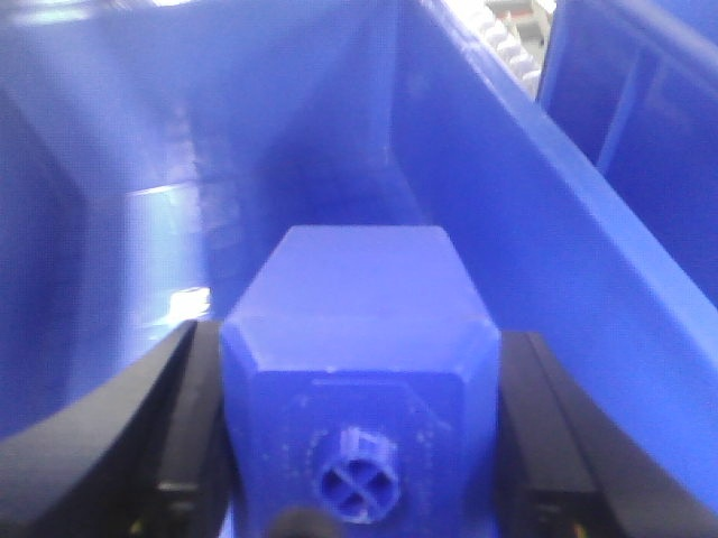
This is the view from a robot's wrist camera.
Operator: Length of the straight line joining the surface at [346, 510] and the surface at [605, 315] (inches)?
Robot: Approximately 8.2 in.
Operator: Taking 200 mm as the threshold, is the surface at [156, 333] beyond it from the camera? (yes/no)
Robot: Yes.
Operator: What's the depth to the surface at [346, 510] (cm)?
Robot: Approximately 8.1 cm.
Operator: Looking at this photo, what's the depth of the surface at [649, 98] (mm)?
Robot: Approximately 383 mm.
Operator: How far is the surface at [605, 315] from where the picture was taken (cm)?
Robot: Approximately 25.4 cm.
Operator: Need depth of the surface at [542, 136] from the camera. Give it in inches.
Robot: Approximately 11.4 in.
